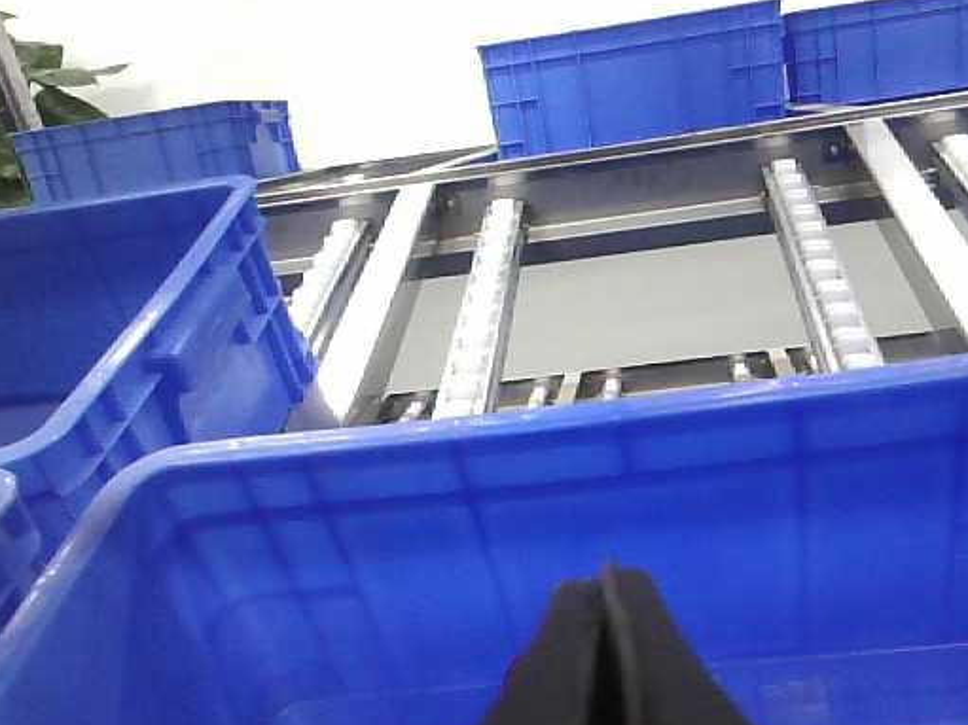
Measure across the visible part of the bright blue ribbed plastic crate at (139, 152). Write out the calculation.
Physical size ≈ 48.3 cm
Opposite edges: (25, 166), (290, 133)
Size in the image = √((290 - 25)² + (166 - 133)²) = 267 px
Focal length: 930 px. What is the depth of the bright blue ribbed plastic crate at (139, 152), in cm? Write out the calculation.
Distance = focal length · physical size / size in the image = 930 · 48.3 / 267 = 168.2 cm
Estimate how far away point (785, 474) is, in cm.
38.9
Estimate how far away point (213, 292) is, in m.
0.579
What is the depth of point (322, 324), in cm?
85.2
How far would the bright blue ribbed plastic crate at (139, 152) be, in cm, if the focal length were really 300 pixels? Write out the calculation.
Distance = focal length · physical size / size in the image = 300 · 48.3 / 267 = 54.3 cm
